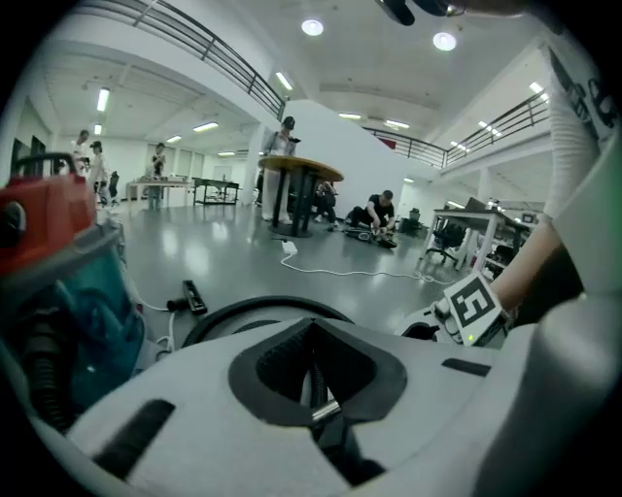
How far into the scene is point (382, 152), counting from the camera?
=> 3.44 meters
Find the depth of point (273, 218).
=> 1.86 meters
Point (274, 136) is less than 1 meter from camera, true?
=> no
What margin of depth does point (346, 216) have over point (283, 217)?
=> 1.85 meters
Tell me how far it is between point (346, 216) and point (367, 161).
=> 1.69 meters
